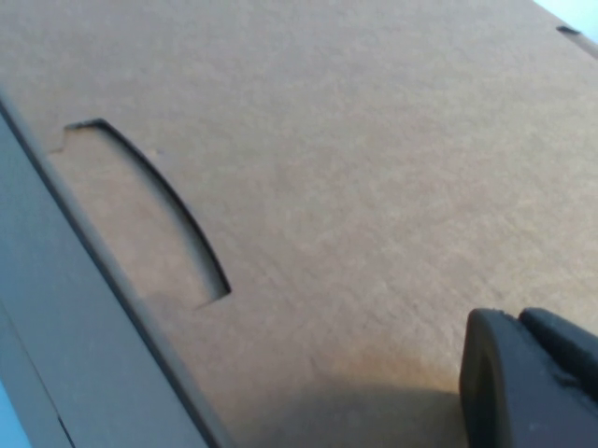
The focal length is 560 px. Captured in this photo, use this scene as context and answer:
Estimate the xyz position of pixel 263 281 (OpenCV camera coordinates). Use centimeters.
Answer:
(-0.7, 1.1, 12.7)

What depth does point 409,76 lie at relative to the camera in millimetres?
201

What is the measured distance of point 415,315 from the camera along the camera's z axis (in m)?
0.13

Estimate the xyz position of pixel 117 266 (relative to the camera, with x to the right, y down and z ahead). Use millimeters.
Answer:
(-38, 8, 122)

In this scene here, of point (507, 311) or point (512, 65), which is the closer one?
point (507, 311)

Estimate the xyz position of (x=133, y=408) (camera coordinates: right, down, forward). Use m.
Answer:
(-0.031, 0.034, 0.111)

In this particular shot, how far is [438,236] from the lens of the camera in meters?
0.15

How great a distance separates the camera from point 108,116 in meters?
0.15

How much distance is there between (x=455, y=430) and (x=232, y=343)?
0.05m

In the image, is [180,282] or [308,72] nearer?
[180,282]

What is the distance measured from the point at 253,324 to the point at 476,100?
0.419 feet

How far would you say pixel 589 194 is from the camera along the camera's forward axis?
0.572 feet

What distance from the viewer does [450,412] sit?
11.5 centimetres

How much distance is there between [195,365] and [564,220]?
0.11m

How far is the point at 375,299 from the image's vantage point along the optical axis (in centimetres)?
13.0

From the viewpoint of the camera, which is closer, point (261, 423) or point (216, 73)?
point (261, 423)

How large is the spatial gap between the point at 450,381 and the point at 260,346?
0.133ft

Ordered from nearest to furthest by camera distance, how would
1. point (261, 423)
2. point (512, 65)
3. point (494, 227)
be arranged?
point (261, 423)
point (494, 227)
point (512, 65)

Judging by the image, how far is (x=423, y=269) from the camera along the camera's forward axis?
0.457 ft

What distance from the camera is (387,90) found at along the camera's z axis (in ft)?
0.63

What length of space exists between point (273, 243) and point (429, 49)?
12.4cm

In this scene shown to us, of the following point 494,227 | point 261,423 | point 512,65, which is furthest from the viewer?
point 512,65

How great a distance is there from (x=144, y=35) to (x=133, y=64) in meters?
0.02
